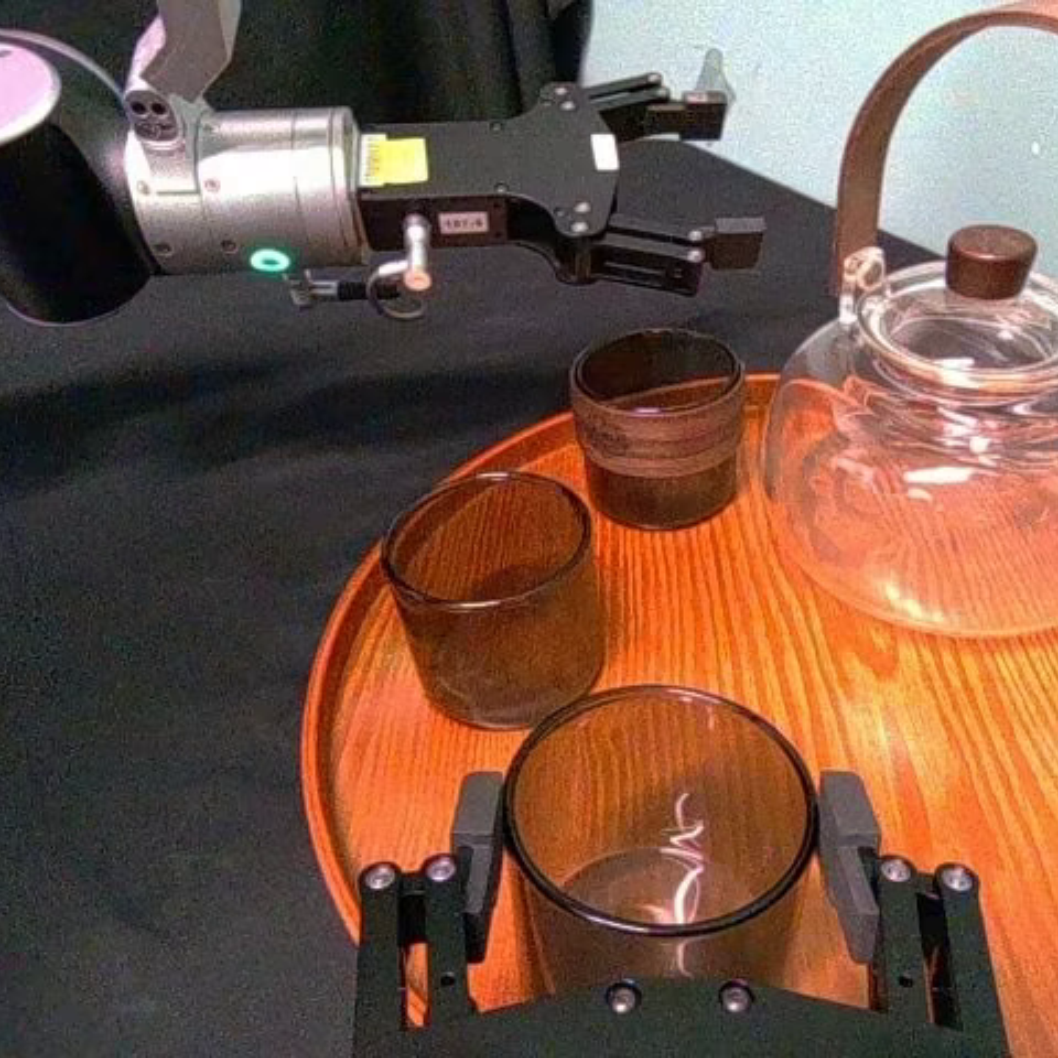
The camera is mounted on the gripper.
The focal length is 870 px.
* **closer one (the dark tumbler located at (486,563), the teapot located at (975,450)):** the teapot
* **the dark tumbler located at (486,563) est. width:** 0.062 metres
